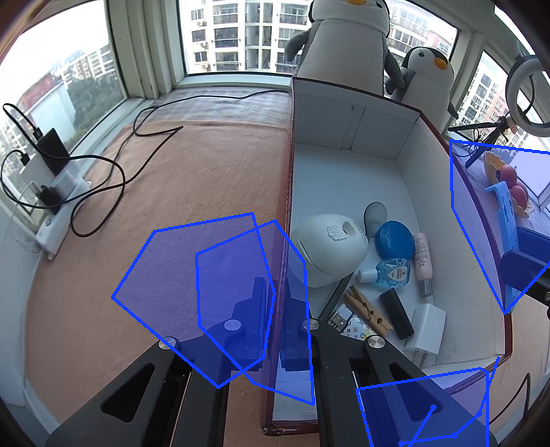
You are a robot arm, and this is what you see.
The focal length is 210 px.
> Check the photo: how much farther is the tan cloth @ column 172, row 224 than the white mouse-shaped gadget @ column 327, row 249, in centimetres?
7.2 centimeters.
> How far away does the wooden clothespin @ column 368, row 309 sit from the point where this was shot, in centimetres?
It's roughly 16.3 centimeters from the lens.
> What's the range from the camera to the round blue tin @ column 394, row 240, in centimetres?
It's roughly 19.7 centimeters from the lens.
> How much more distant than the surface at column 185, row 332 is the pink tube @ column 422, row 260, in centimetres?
That's about 2.5 centimeters.
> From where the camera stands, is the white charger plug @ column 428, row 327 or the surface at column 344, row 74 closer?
The white charger plug @ column 428, row 327 is closer.
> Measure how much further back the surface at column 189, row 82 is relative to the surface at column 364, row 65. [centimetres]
It's 15.9 centimeters farther away.
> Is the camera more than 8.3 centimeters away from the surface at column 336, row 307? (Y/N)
Y
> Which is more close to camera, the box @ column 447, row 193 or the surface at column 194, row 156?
The box @ column 447, row 193 is in front.
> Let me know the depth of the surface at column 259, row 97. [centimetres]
Estimated at 37.5 centimeters.
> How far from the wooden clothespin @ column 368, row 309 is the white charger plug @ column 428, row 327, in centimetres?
Close to 6.9 centimeters.
